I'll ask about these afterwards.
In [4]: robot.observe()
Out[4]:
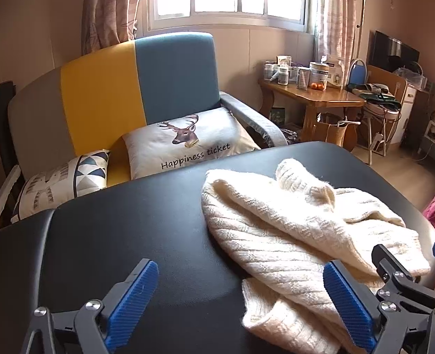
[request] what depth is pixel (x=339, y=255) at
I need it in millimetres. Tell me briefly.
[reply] Looking through the camera, pixel (x=339, y=255) is about 226 mm away.
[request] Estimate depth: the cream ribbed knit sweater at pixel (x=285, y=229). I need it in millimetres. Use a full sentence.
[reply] The depth at the cream ribbed knit sweater at pixel (x=285, y=229) is 281 mm.
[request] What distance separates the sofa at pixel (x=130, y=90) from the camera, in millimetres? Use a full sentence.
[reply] The camera sees the sofa at pixel (x=130, y=90) at a depth of 896 mm.
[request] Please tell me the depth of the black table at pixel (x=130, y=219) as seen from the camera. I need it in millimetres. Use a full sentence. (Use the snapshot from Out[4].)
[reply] The black table at pixel (x=130, y=219) lies at roughly 415 mm from the camera.
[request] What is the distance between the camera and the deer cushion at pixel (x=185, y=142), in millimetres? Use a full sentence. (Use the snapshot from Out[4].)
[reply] In camera coordinates, the deer cushion at pixel (x=185, y=142) has a depth of 838 mm.
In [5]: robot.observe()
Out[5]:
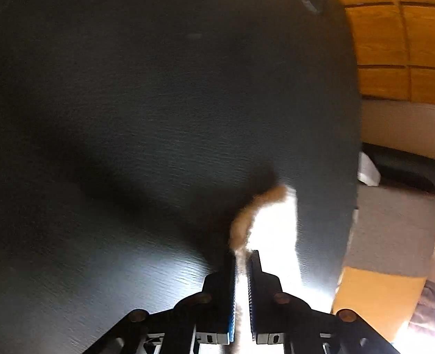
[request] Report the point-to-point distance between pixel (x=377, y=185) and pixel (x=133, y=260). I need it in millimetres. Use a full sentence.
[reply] The vector from pixel (x=377, y=185) to pixel (x=133, y=260) has a length of 938 mm.
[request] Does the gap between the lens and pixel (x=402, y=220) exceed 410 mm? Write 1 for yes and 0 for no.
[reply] 1
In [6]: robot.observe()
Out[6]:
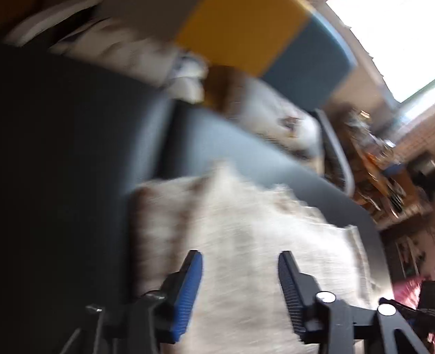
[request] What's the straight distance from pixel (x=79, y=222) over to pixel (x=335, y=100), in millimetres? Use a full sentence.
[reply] In the real scene, pixel (x=79, y=222) and pixel (x=335, y=100) are separated by 1502 mm, point to point.
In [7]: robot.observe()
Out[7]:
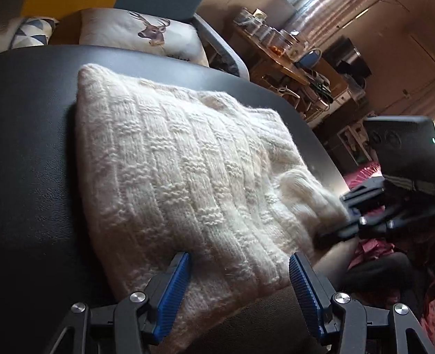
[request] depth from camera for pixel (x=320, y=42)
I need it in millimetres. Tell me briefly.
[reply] The camera sees pixel (x=320, y=42) at a depth of 1347 mm.
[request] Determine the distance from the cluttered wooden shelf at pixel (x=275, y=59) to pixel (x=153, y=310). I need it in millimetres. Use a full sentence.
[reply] The actual distance between the cluttered wooden shelf at pixel (x=275, y=59) and pixel (x=153, y=310) is close to 1218 mm.
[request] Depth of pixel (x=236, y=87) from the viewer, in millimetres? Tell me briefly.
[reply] The camera sees pixel (x=236, y=87) at a depth of 487 mm.
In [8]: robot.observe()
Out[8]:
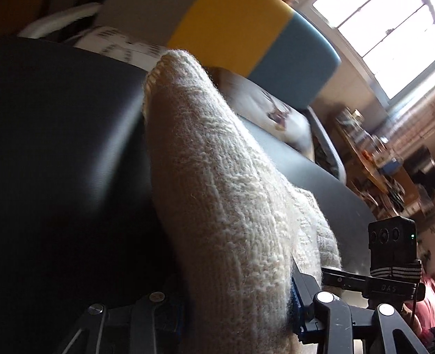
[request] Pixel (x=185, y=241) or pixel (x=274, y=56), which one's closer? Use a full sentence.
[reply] Out of pixel (x=274, y=56) and pixel (x=185, y=241), closest to the camera is pixel (x=185, y=241).
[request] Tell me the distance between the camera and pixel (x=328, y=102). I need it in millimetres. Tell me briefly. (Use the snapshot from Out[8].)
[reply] The photo places pixel (x=328, y=102) at a depth of 1305 mm.
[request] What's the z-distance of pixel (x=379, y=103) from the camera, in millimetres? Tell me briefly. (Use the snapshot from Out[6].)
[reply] The camera is separated from pixel (x=379, y=103) by 1188 mm.
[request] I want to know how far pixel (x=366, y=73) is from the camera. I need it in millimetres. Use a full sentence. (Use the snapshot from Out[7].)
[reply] Relative to the camera, pixel (x=366, y=73) sits at a depth of 1845 mm.
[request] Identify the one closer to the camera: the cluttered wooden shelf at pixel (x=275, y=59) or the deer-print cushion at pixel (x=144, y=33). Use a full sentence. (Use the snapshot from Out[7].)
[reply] Looking at the cluttered wooden shelf at pixel (x=275, y=59) and the deer-print cushion at pixel (x=144, y=33), what sits nearer the lens is the deer-print cushion.
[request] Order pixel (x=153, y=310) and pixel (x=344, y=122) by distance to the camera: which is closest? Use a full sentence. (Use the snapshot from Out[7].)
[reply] Of pixel (x=153, y=310) and pixel (x=344, y=122), the one in front from the camera's view is pixel (x=153, y=310).
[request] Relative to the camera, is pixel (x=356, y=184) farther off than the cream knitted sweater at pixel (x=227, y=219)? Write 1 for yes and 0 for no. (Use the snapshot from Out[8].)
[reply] 1
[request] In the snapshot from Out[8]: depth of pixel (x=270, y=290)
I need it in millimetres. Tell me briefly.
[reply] Pixel (x=270, y=290) appears at a camera distance of 80 mm.
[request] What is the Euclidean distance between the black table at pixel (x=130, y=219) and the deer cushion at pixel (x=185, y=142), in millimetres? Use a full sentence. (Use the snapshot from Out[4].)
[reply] The distance from the black table at pixel (x=130, y=219) to the deer cushion at pixel (x=185, y=142) is 480 mm.
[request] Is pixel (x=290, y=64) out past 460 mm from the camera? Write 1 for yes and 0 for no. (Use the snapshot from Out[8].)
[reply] 1
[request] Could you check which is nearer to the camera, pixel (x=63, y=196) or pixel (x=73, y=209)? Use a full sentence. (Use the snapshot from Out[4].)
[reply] Of pixel (x=73, y=209) and pixel (x=63, y=196), the one nearer the lens is pixel (x=73, y=209).
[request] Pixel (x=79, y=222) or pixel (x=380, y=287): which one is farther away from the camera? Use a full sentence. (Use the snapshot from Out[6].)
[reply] Out of pixel (x=79, y=222) and pixel (x=380, y=287), the one further from the camera is pixel (x=380, y=287).
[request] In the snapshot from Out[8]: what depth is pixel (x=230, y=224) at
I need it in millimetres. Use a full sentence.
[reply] Relative to the camera, pixel (x=230, y=224) sits at a depth of 88 mm.
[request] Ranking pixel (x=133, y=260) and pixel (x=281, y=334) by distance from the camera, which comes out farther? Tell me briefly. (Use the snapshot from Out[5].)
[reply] For pixel (x=133, y=260) versus pixel (x=281, y=334), the deeper object is pixel (x=133, y=260).
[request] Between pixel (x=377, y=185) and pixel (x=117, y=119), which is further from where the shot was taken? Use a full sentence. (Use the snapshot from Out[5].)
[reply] Between pixel (x=117, y=119) and pixel (x=377, y=185), the greater distance from the camera belongs to pixel (x=377, y=185).
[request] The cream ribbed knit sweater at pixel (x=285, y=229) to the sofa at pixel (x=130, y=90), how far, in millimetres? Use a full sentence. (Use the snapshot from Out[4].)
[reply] As the crow flies, the cream ribbed knit sweater at pixel (x=285, y=229) to the sofa at pixel (x=130, y=90) is 931 mm.
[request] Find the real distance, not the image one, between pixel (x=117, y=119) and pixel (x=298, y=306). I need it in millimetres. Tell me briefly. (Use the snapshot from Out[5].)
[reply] distance from pixel (x=117, y=119) to pixel (x=298, y=306) is roughly 116 mm
